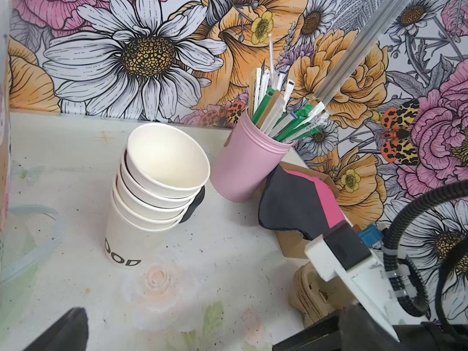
What left-right shift would put the TCP in line with the small white paper cup near (130, 242)? Use a full sentence.
=> Compared with the fingertips, the small white paper cup near (130, 242) sits off to the side by 10.0 cm left.
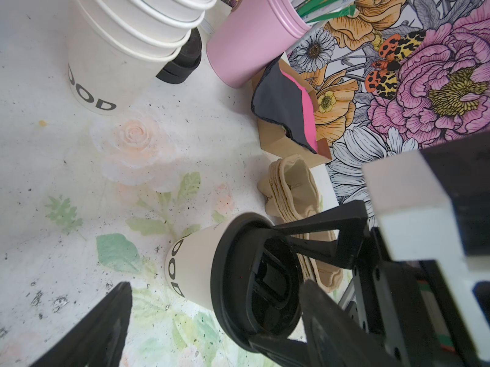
What left-right shift would put the TCP in line with the white paper cup near (111, 73)? Use a full sentence.
=> Compared with the fingertips, the white paper cup near (111, 73) sits off to the side by 9.2 cm left.
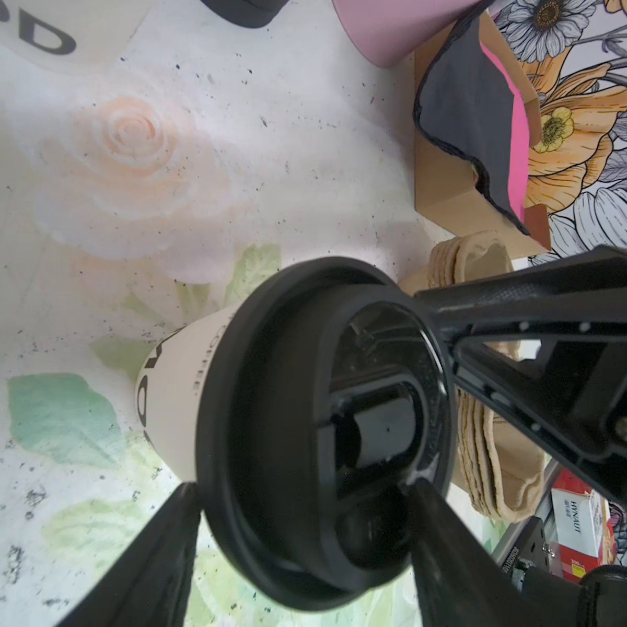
What left-right shift would put the TCP in line with the white paper cup near (71, 37)? Use a full sentence.
=> Compared with the fingertips, the white paper cup near (71, 37) sits off to the side by 9.5 cm left.
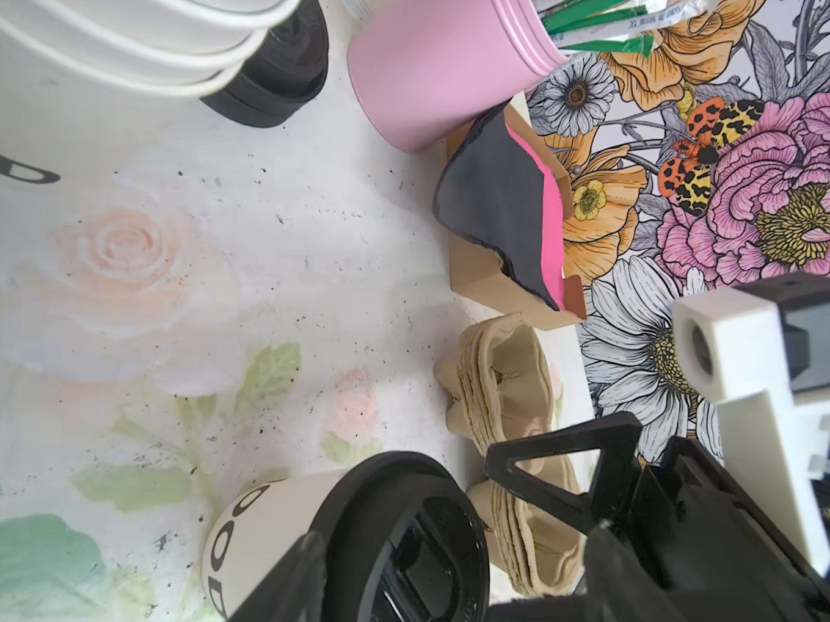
What left-right shift would put the TCP in line with the lid near (404, 607)? Use a full sentence.
=> Compared with the fingertips, the lid near (404, 607) sits off to the side by 1.8 cm left.
